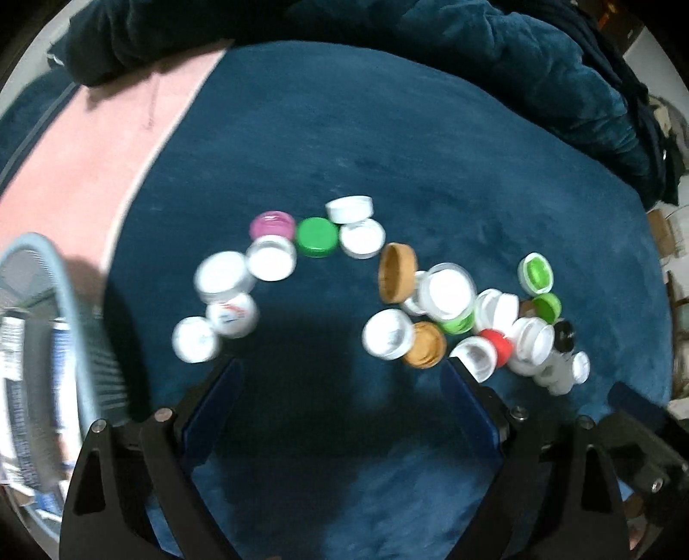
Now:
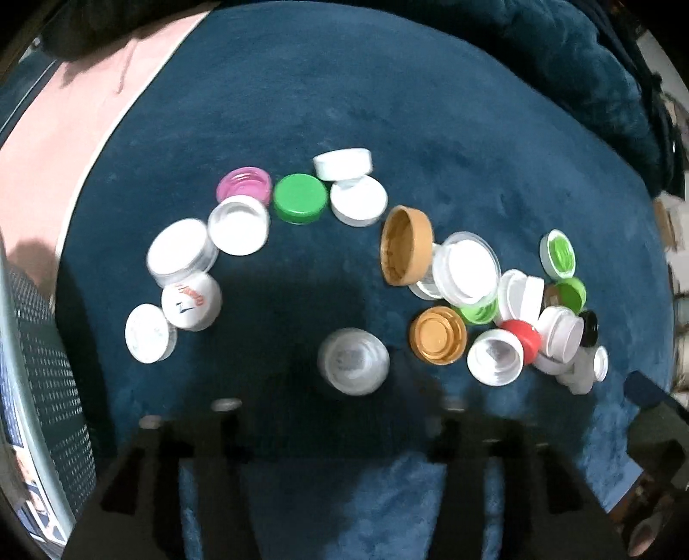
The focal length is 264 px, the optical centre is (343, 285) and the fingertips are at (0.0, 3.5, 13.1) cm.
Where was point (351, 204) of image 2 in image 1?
[356, 242]
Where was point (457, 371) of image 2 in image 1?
[438, 372]
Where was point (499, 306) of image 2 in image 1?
[475, 319]
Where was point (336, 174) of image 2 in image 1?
[344, 218]
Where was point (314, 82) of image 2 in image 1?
[325, 132]
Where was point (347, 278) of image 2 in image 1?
[353, 299]
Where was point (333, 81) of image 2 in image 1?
[341, 131]
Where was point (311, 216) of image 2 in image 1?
[325, 251]
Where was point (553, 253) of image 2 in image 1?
[530, 273]
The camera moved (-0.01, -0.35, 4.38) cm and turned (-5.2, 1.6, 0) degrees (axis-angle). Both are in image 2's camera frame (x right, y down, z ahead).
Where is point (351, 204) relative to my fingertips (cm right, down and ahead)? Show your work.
Same point in image 1: (356, 242)
Lens distortion: too large to triangulate
Estimated depth ≈ 13.9 cm
Right of the camera ≈ 0.5 cm
Down from the camera ≈ -4.4 cm
From the fingertips = (right, down, depth) - fingertips = (0.5, -4.4, 13.9) - (0.0, 3.5, 13.1) = (0.5, -7.9, 0.8) cm
Would the fingertips close on that exact spot? no
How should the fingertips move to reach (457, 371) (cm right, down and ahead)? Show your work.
Same point in image 1: (438, 372)
Lens distortion: large, but it has little effect on this depth
With the camera's turn undone = (438, 372) rotated by (5.2, -1.6, 0) degrees = (428, 345)
Disparity in x = 428 - 457 = -29 px
Pixels from centre = 428 - 343 = 85 px
Depth = (focal length * move right - pixels from centre * move ahead) / disparity = (264 * (-0.01) - 85 * 4.38) / (-29) = (-2.64 - 372.3) / (-29) = -374.94 / (-29) = 12.9 cm
Right of the camera ≈ 6.2 cm
Down from the camera ≈ 4.7 cm
From the fingertips = (right, down, depth) - fingertips = (6.2, 4.7, 12.9) - (0.0, 3.5, 13.1) = (6.2, 1.2, -0.2) cm
Would the fingertips close on that exact spot? no
